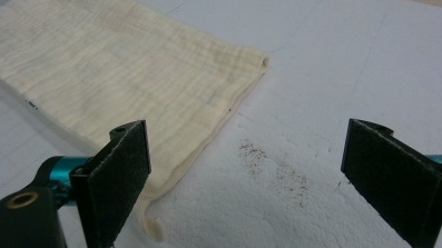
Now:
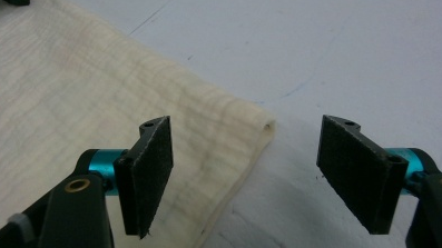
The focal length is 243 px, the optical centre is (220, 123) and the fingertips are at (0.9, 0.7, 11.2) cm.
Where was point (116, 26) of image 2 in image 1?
[152, 10]
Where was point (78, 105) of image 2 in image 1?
[135, 51]
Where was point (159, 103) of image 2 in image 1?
[196, 50]
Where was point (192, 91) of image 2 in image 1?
[218, 43]
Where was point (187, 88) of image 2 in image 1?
[215, 41]
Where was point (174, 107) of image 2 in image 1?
[206, 51]
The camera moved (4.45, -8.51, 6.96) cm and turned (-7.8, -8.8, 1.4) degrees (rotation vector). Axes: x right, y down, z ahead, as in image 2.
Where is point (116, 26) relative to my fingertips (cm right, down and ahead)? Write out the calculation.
Match in image 1: (152, 10)
Lens distortion: small
Without the rotation = (152, 10) rotated by (7.8, 8.8, -1.4) degrees = (184, -27)
Shift in x = 184 - 116 = 68 px
Pixels from centre = 184 - 220 = -36 px
Depth = (focal length × move right - pixels from centre × move ahead) / shift = (243 × 4.45 - (-36) × 6.96) / 68 = (1081.35 - (-250.56)) / 68 = 1331.91 / 68 = 19.6 cm
Right of the camera = (x - centre x) × depth / focal length = (116 - 220) × 19.6 / 243 = -8.4 cm
Down from the camera = (y - centre y) × depth / focal length = (26 - 123) × 19.6 / 243 = -7.8 cm
Offset = (right, down, depth) - fingertips = (-8.4, -7.8, 19.6) - (0.9, 0.7, 11.2) = (-9.3, -8.5, 8.4) cm
Would the fingertips close on that exact spot? no
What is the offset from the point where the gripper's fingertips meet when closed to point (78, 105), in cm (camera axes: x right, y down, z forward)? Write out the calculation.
Match in image 1: (135, 51)
Lens distortion: small
Without the rotation = (135, 51) rotated by (7.8, 8.8, -1.4) degrees = (170, 19)
Shift in x = 170 - 78 = 92 px
Pixels from centre = 170 - 220 = -50 px
Depth = (focal length × move right - pixels from centre × move ahead) / shift = (243 × 4.45 - (-50) × 6.96) / 92 = (1081.35 - (-348)) / 92 = 1429.35 / 92 = 15.5 cm
Right of the camera = (x - centre x) × depth / focal length = (78 - 220) × 15.5 / 243 = -9.1 cm
Down from the camera = (y - centre y) × depth / focal length = (105 - 123) × 15.5 / 243 = -1.1 cm
Offset = (right, down, depth) - fingertips = (-9.1, -1.1, 15.5) - (0.9, 0.7, 11.2) = (-10.0, -1.8, 4.3) cm
Would the fingertips close on that exact spot? no
